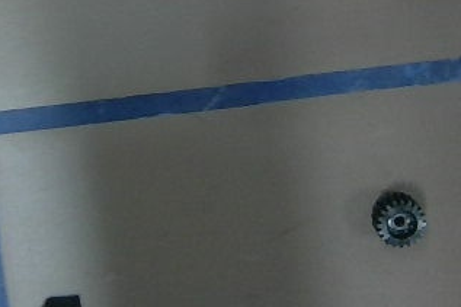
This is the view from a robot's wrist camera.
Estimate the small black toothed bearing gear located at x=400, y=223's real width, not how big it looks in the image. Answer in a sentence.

The small black toothed bearing gear located at x=400, y=223 is approximately 26 millimeters in width.

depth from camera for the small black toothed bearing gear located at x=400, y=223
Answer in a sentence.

The small black toothed bearing gear located at x=400, y=223 lies at roughly 295 millimeters from the camera.

